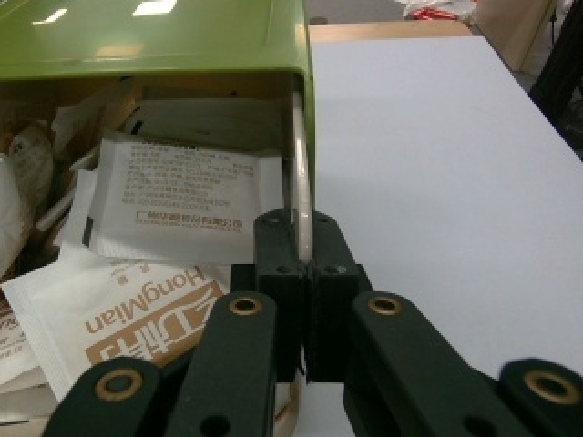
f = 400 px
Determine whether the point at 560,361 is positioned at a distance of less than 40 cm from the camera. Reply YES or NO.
YES

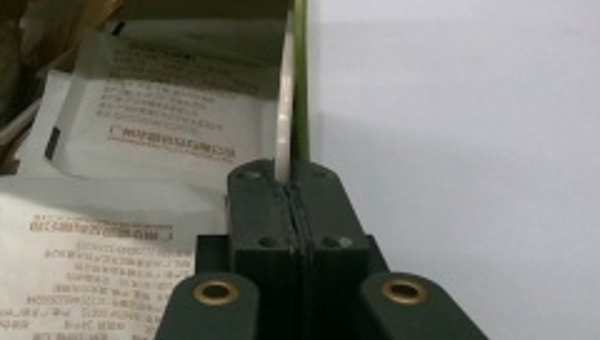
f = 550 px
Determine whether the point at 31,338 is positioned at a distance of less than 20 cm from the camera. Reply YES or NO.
YES

